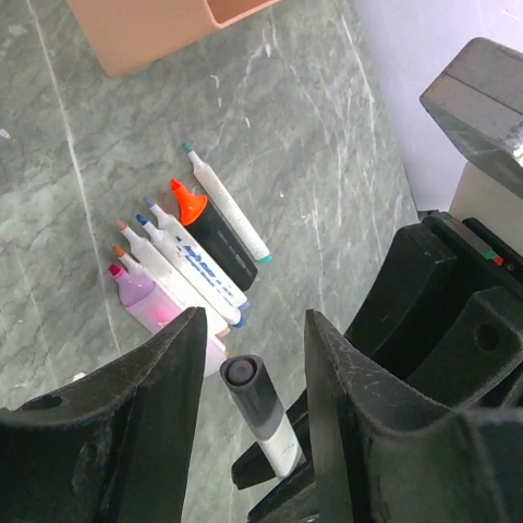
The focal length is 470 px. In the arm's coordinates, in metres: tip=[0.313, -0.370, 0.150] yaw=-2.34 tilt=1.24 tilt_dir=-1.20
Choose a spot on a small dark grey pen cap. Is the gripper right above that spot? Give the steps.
Small dark grey pen cap: pixel (245, 375)
Going straight down, the gripper lands at: (43, 321)
Gap right in the picture: about -0.016 m, ignoring height (the point only appears right of the landing spot because of the viewpoint)
Gap up in the picture: about -0.015 m
Picture right, in the arm's axes = (cos(yaw), sin(yaw)) = (cos(-2.34), sin(-2.34)) = (-0.696, -0.718)
Picture up, in the arm's axes = (-sin(yaw), cos(yaw)) = (0.718, -0.696)
Move = gap right * picture right + gap up * picture up = -0.016 * (-0.696, -0.718) + (-0.015) * (0.718, -0.696) = (0.000, 0.022) m
Target = tip + move = (0.313, -0.370) + (0.000, 0.022) = (0.313, -0.348) m
Length of the move = sqrt(0.000^2 + 0.022^2) = 0.022 m
Lined up (within 0.02 m)? 0.022 >= 0.02, so no
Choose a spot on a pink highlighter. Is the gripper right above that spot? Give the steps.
Pink highlighter: pixel (148, 304)
Going straight down, the gripper lands at: (43, 321)
Gap right in the picture: about 0.052 m
Gap up in the picture: about 0.011 m
Picture right, in the arm's axes = (cos(yaw), sin(yaw)) = (cos(-2.34), sin(-2.34)) = (-0.696, -0.718)
Picture up, in the arm's axes = (-sin(yaw), cos(yaw)) = (0.718, -0.696)
Move = gap right * picture right + gap up * picture up = 0.052 * (-0.696, -0.718) + 0.011 * (0.718, -0.696) = (-0.028, -0.045) m
Target = tip + move = (0.313, -0.370) + (-0.028, -0.045) = (0.285, -0.415) m
Length of the move = sqrt((-0.028)^2 + (-0.045)^2) = 0.053 m
Lined up (within 0.02 m)? 0.053 >= 0.02, so no
